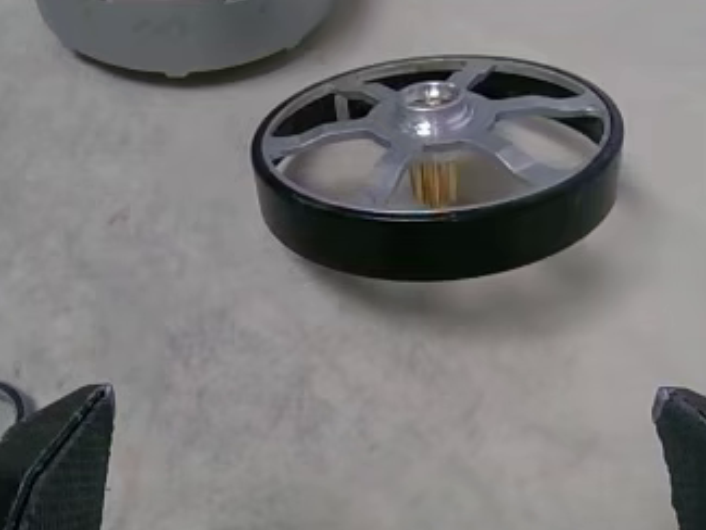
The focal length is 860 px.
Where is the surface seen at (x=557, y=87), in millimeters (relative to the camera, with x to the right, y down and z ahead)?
(44, -39, 191)

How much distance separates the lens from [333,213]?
6.26 inches

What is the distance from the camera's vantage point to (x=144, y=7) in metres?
0.210

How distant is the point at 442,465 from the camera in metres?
0.157

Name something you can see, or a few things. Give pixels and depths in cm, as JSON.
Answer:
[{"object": "spoked rotor", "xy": [437, 166], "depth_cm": 18.1}]

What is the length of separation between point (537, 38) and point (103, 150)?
0.404 ft

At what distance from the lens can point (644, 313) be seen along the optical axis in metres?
0.182

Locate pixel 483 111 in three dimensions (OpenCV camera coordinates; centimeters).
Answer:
(2.8, -3.3, 18.6)

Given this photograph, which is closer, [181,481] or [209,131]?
[181,481]

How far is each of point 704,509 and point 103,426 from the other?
0.068m

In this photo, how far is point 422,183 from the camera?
0.596 ft

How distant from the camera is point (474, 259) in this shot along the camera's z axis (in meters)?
0.159

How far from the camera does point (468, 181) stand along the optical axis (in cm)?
18.4

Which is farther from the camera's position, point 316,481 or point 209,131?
point 209,131

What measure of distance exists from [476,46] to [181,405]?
135 millimetres

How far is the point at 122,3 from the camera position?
21.0 cm

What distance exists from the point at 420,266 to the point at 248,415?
0.141ft
